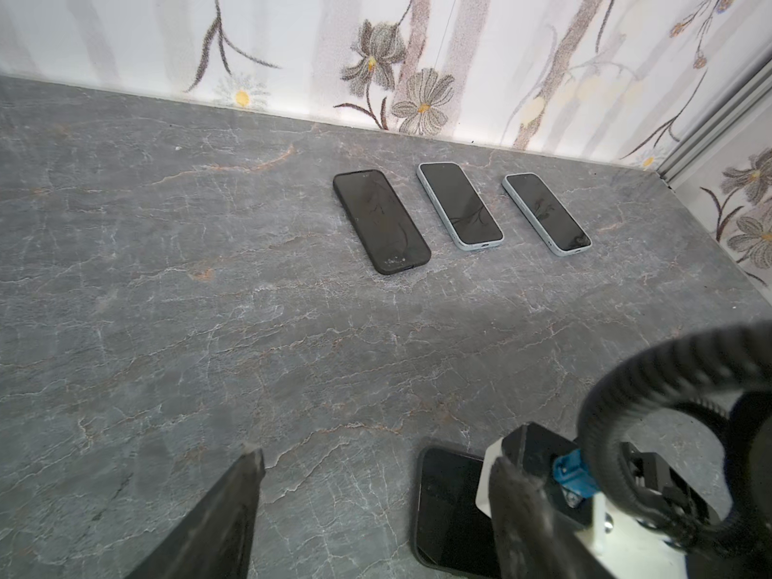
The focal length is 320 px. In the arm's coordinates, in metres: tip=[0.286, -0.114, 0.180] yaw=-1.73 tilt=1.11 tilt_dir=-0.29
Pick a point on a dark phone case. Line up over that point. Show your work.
Dark phone case: pixel (379, 266)
Where the gripper would land: (312, 511)
Gap right in the image ≈ 0.051 m
Gap up in the image ≈ 0.210 m
Image right, in the arm's axes = (cos(yaw), sin(yaw)) = (cos(-1.73), sin(-1.73)) = (-0.159, -0.987)
Image up, in the arm's axes = (-sin(yaw), cos(yaw)) = (0.987, -0.159)
Move = gap right × image right + gap up × image up = 0.051 × (-0.159, -0.987) + 0.210 × (0.987, -0.159) = (0.199, -0.084) m
Goal = tip + move = (0.286, -0.114) + (0.199, -0.084) = (0.485, -0.198) m
Length of the move = √(0.199² + (-0.084)²) = 0.216 m
Already lined up (within 0.02 m)? 0.216 ≥ 0.02, so no
